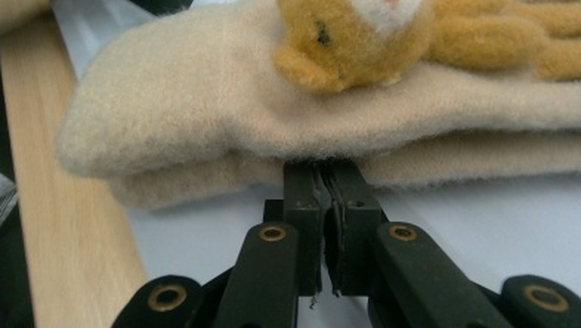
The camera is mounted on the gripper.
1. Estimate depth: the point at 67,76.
8.0 in.
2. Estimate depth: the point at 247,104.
3.3 in.
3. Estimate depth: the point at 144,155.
3.5 in.
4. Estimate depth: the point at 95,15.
8.3 in.
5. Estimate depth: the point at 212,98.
3.4 in.
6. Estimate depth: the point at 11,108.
7.8 in.
